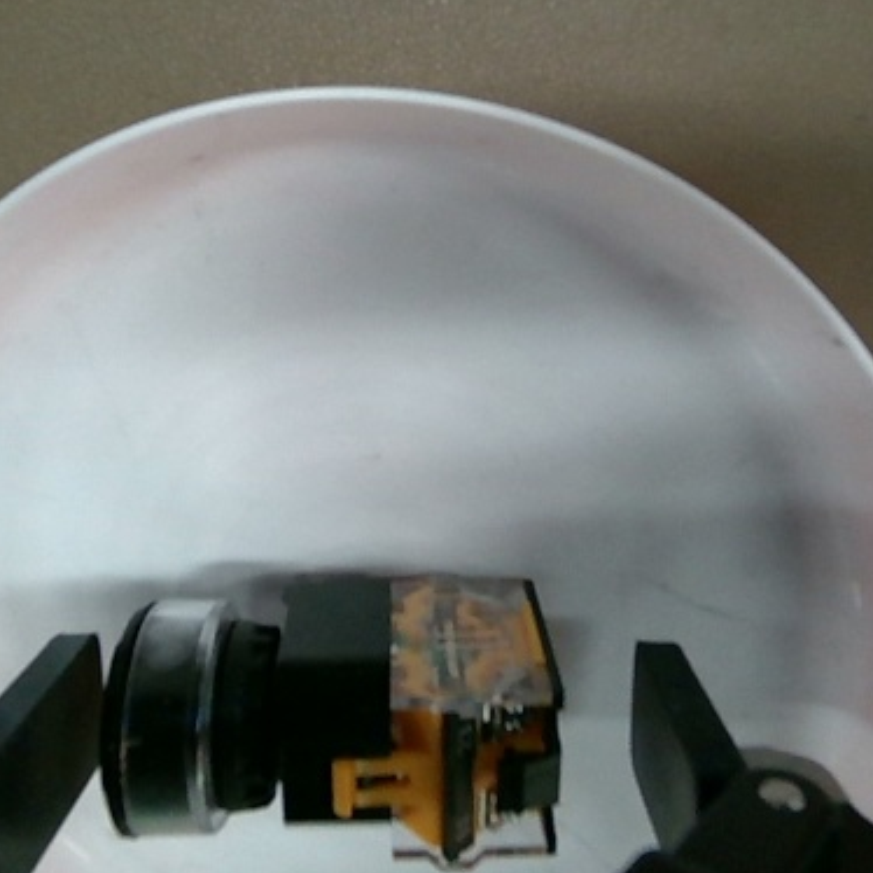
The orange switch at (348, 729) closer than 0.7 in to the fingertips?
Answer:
No.
